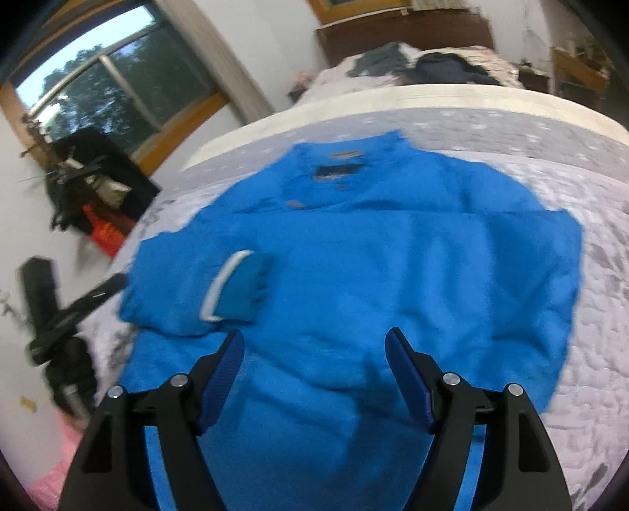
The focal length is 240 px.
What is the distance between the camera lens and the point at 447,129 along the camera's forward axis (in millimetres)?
230

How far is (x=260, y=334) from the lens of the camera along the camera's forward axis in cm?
16.8

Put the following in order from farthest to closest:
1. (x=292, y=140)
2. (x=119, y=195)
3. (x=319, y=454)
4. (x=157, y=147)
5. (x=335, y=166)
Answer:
1. (x=157, y=147)
2. (x=119, y=195)
3. (x=292, y=140)
4. (x=335, y=166)
5. (x=319, y=454)

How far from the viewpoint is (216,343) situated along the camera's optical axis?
186 mm

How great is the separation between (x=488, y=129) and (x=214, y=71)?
1.853 m

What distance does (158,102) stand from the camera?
3.552 ft

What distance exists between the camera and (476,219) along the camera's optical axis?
137 millimetres

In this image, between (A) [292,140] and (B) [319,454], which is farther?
(A) [292,140]

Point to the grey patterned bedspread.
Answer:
[590,353]

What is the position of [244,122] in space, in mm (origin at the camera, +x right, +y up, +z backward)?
(-550, 1166, -1624)

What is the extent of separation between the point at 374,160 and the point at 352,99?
28.2cm

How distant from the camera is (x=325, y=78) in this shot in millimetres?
1574

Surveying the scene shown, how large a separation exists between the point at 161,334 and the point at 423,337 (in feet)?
0.832

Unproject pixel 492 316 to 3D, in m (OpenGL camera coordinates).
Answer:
(0.098, -0.026, -0.104)

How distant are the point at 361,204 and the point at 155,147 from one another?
159.0 centimetres

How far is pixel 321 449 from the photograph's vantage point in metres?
0.108

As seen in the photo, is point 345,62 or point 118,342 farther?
point 345,62

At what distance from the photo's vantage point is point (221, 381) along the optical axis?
8.2cm
